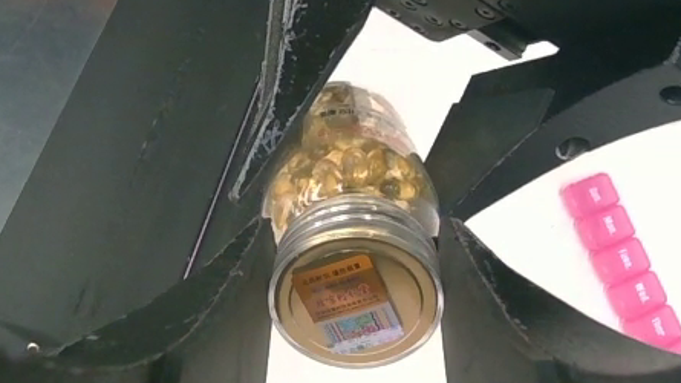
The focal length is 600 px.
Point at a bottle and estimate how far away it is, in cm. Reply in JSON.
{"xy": [352, 204], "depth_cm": 14.2}
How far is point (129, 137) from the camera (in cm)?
44.7
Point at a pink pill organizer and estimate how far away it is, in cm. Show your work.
Pixel: (603, 227)
Endpoints: (603, 283), (649, 261)
Apparent size = sqrt((649 - 603)**2 + (283 - 261)**2) = 51 px
Actual size ~ 4.1 cm
Distance from the camera = focal length * actual size / apparent size = 600 * 4.1 / 51 = 48.2 cm
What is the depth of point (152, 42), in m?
0.470
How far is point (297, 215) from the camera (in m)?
0.161
